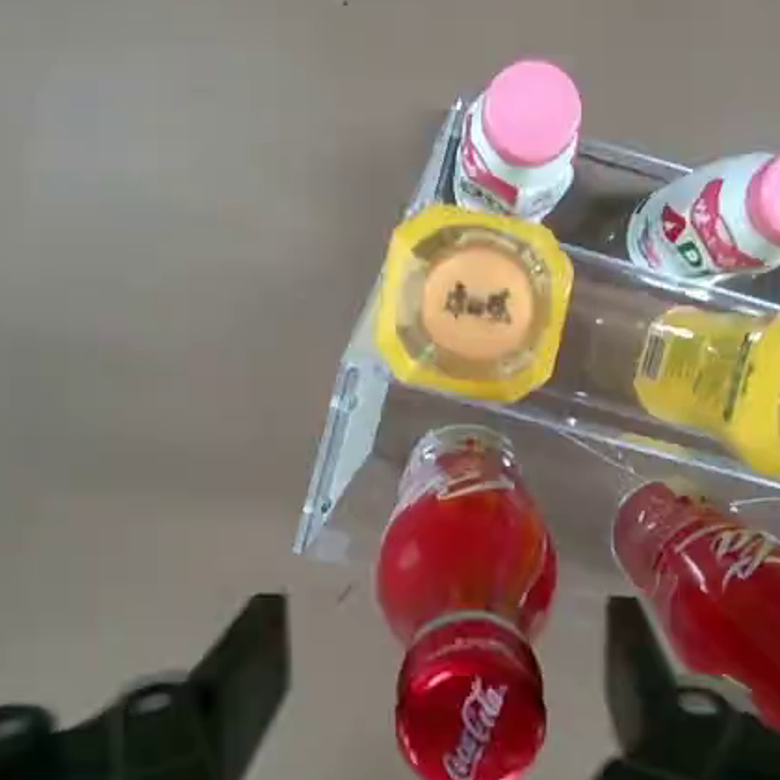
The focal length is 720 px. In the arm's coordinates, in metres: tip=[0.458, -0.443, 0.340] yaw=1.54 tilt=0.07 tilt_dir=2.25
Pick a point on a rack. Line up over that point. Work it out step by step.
Rack: at (340, 450)
Going straight down, the gripper lands at: (449, 620)
Error right in the image ≈ -0.045 m
Error up in the image ≈ 0.016 m
Image right, in the arm's axes = (cos(yaw), sin(yaw)) = (cos(1.54), sin(1.54)) = (0.031, 1.000)
Image up, in the arm's axes = (-sin(yaw), cos(yaw)) = (-1.000, 0.031)
Move = error right * image right + error up * image up = -0.045 * (0.031, 1.000) + 0.016 * (-1.000, 0.031) = (-0.017, -0.045) m
New position = tip + move = (0.458, -0.443) + (-0.017, -0.045) = (0.441, -0.488) m
Distance to move = sqrt((-0.017)^2 + (-0.045)^2) = 0.048 m
Lined up to begin with (within 0.02 m)? 0.048 >= 0.02, so no
